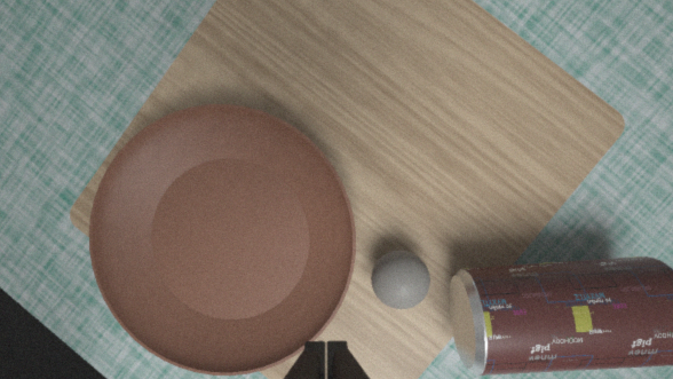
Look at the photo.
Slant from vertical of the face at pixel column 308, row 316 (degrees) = 60
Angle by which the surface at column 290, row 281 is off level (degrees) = 1
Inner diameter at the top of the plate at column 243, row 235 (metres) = 0.19
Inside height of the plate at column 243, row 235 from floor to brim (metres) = 0.02
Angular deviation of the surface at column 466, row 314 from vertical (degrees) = 0
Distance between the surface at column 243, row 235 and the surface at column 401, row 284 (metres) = 0.12
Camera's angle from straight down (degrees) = 4
